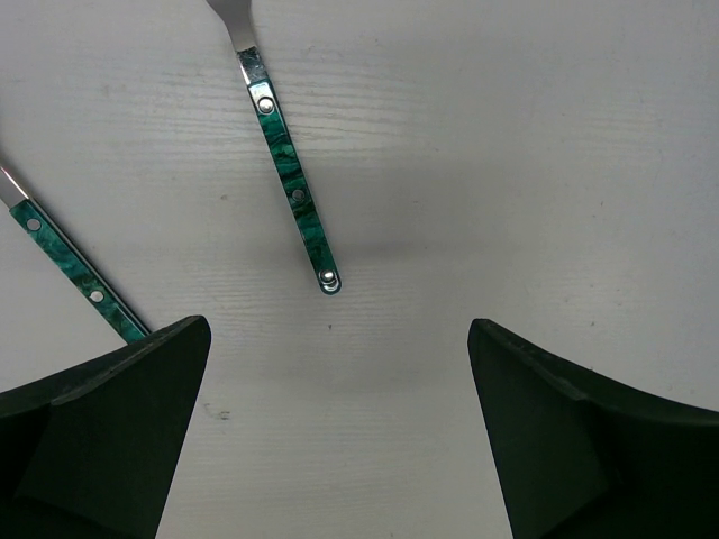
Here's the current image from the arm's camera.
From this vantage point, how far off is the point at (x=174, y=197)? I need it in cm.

Looks like 22.9 cm.

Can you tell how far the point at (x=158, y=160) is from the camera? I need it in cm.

Close to 22.4 cm.

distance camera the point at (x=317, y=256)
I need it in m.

It's roughly 0.236 m from the lens.

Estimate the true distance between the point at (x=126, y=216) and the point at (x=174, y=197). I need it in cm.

It's about 2.8 cm.

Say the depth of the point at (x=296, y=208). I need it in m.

Roughly 0.228 m from the viewpoint.

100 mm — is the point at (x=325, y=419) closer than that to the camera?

No

